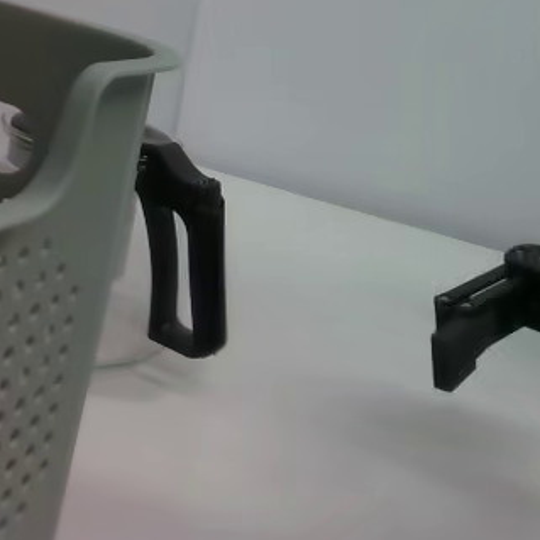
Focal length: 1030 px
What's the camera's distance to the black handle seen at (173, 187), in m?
0.507 m
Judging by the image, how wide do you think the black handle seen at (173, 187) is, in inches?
1.5 in
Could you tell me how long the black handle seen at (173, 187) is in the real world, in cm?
11.0 cm
